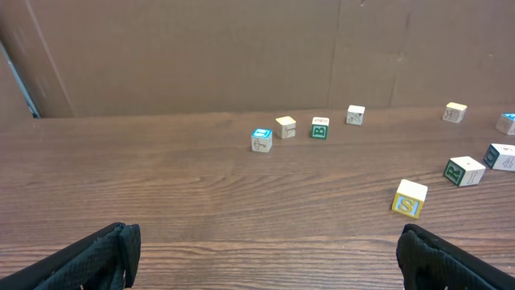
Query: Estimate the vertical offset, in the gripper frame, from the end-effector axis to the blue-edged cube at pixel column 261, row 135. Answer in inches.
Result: down 4.3
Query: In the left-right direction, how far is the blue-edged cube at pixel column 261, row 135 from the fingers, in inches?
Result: right 0.2
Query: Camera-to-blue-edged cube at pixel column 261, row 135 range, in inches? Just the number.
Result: 17.7
